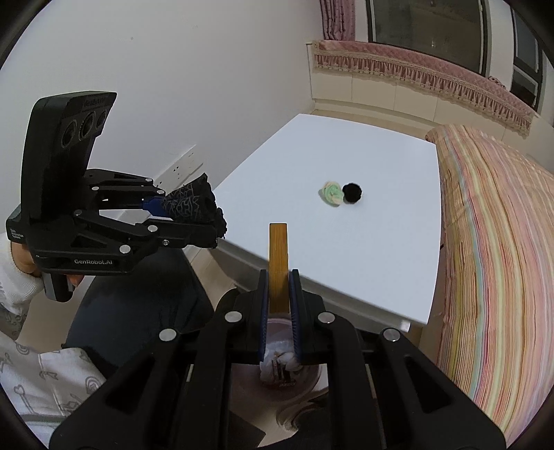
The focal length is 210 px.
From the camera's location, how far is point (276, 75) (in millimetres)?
1013

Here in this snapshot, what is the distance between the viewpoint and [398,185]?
0.29 m

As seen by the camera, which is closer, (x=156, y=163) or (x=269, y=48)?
(x=156, y=163)

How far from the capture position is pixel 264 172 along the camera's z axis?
35.2cm

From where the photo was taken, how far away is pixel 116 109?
39.9cm

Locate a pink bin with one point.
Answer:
(312,377)

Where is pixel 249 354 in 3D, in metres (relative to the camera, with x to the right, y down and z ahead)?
(-0.010, 0.046, 0.066)

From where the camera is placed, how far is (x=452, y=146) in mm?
531

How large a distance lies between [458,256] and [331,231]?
1.121 feet

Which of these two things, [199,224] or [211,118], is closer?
[199,224]

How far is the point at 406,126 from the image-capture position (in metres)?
1.34

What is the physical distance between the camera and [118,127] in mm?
428

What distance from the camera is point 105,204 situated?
0.451ft

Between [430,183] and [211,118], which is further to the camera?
[211,118]

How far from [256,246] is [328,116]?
162.2 centimetres

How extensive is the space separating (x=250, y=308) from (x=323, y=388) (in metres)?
0.62

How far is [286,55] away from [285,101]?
12.85 inches

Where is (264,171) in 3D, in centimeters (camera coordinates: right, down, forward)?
(-2.1, -9.1, 35.4)
